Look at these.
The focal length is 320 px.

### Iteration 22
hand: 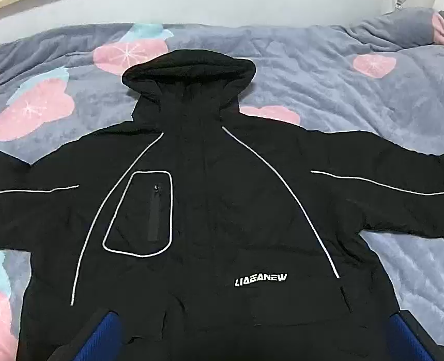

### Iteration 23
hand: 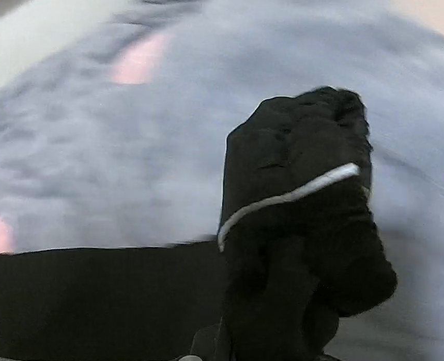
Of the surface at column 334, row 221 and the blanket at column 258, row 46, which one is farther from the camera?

The blanket at column 258, row 46 is the more distant one.

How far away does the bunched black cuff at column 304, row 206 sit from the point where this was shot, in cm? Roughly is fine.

It's 7 cm away.

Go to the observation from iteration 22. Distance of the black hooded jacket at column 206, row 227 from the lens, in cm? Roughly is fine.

About 47 cm from the camera.

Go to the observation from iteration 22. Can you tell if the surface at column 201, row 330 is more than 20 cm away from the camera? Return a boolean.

true

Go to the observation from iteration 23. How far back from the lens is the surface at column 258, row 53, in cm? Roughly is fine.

That's 32 cm.

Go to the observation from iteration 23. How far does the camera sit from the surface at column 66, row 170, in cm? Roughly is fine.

Maybe 43 cm.

